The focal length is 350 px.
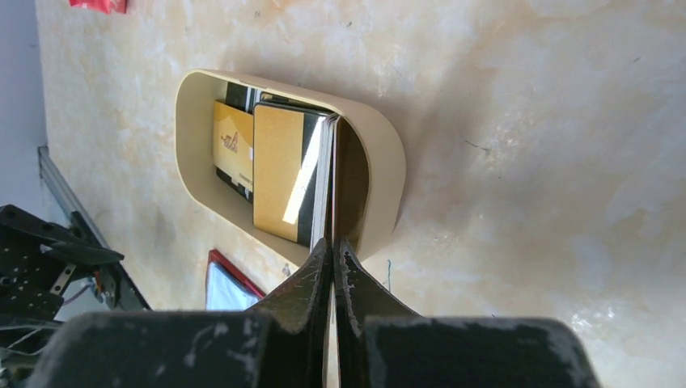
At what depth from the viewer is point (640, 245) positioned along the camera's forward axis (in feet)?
0.469

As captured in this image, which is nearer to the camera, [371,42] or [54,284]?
[371,42]

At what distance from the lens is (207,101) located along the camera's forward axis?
28.0cm

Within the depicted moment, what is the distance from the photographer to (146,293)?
51.0cm

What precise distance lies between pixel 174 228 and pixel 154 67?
0.179 meters

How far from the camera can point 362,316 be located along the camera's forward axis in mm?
72

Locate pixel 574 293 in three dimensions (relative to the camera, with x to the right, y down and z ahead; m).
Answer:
(0.108, 0.045, 0.162)

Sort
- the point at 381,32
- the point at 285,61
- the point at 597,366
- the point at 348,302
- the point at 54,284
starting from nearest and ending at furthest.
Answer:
the point at 348,302
the point at 597,366
the point at 381,32
the point at 285,61
the point at 54,284

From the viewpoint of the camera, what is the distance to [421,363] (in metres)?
0.031

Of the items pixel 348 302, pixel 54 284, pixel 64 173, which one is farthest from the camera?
pixel 64 173

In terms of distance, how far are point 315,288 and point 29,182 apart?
95.7 cm

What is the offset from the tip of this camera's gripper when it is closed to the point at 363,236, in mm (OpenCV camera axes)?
(14, 0, 32)

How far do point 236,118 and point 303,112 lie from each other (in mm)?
81

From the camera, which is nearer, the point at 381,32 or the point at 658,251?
the point at 658,251

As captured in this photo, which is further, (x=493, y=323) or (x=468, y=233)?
(x=468, y=233)

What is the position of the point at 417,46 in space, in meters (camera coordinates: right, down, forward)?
(0.039, -0.080, 0.186)

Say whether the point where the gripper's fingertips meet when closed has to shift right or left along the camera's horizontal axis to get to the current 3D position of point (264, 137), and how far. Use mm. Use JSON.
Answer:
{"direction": "left", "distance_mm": 46}

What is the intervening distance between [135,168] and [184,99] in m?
0.234

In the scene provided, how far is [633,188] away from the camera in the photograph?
0.141 metres

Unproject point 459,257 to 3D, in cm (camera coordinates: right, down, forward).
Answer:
(6.4, 3.4, 19.4)

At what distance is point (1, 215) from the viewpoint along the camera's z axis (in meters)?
0.346

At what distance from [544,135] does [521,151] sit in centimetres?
1.2

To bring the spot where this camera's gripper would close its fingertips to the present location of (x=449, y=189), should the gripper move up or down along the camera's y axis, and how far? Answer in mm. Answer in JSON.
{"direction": "up", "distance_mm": 24}

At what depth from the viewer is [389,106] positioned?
203 millimetres

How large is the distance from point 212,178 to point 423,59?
201 mm

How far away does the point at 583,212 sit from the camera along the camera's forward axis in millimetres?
153

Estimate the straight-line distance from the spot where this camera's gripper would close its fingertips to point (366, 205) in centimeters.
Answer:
3.2
